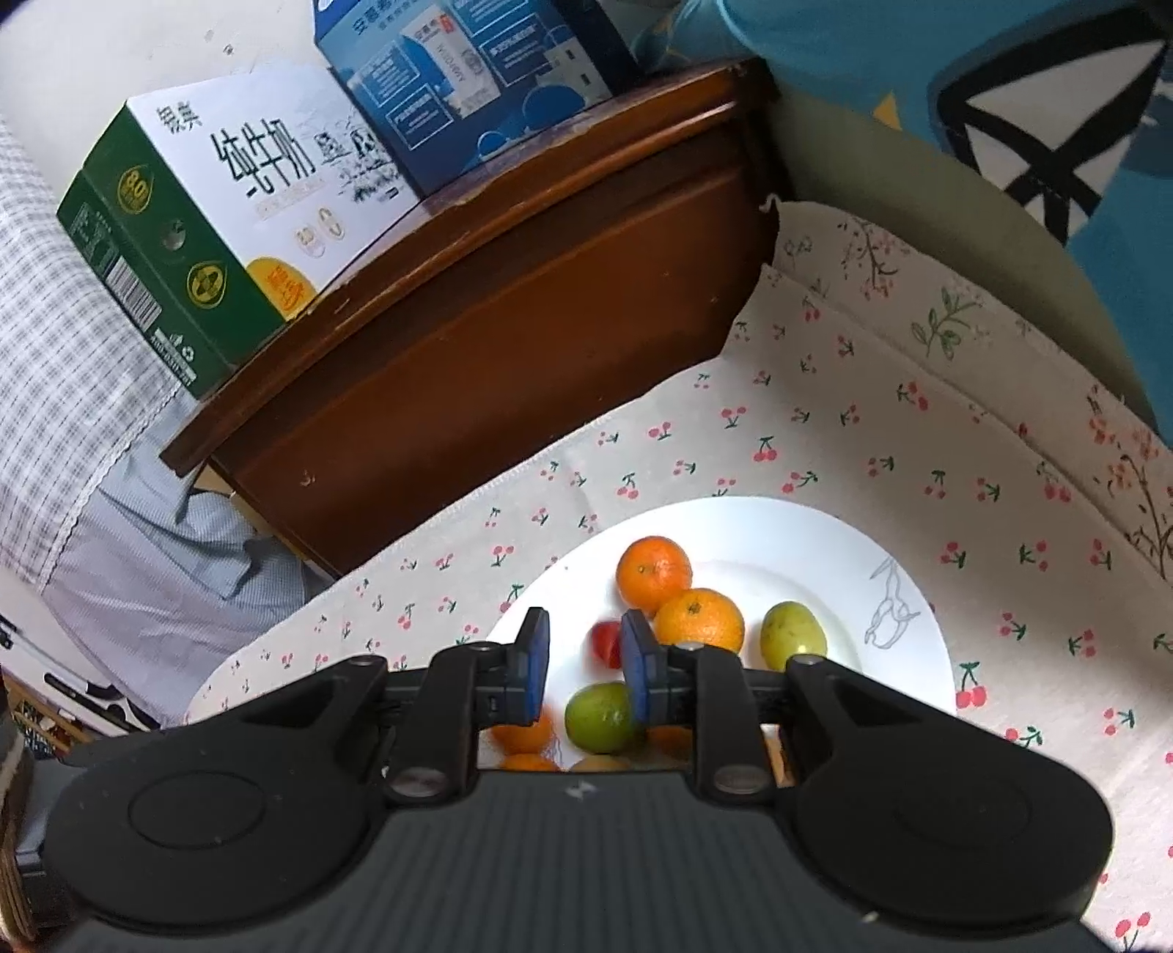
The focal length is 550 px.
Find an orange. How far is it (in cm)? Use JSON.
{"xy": [653, 570], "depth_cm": 21.4}
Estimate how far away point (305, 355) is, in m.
0.30
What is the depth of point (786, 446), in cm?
26.1
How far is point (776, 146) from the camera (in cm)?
25.9
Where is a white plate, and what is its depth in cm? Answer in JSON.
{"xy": [763, 550], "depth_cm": 21.6}
